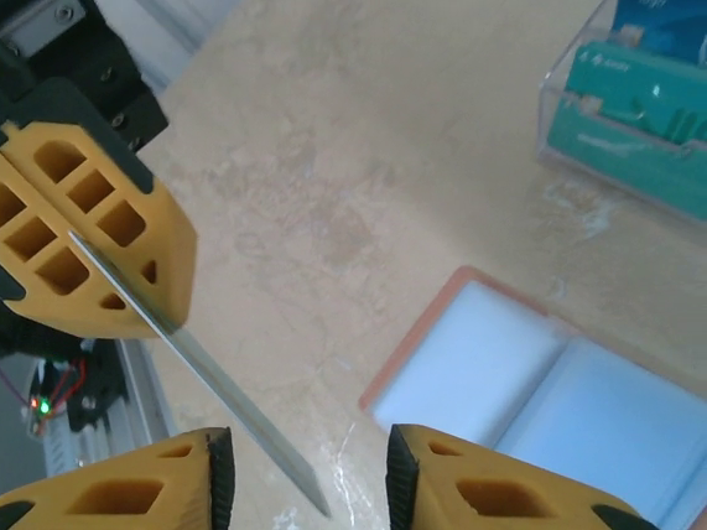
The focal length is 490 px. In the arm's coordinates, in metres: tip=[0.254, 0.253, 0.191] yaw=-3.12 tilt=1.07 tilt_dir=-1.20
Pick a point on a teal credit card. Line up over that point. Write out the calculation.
Teal credit card: pixel (650, 94)
Going straight down, the gripper lands at: (522, 501)
Offset right in the image ~ 0.100 m
Offset up in the image ~ 0.165 m
Image right, in the arm's axes = (cos(yaw), sin(yaw)) = (cos(-3.12), sin(-3.12)) = (-1.000, -0.022)
Image up, in the arm's axes = (-sin(yaw), cos(yaw)) = (0.022, -1.000)
Move = offset right * image right + offset up * image up = 0.100 * (-1.000, -0.022) + 0.165 * (0.022, -1.000) = (-0.096, -0.167) m
New position = tip + move = (0.254, 0.253) + (-0.096, -0.167) = (0.158, 0.086) m
Length of the move = sqrt((-0.096)**2 + (-0.167)**2) = 0.193 m
Lined up to begin with (within 0.02 m)? 0.193 >= 0.02, so no
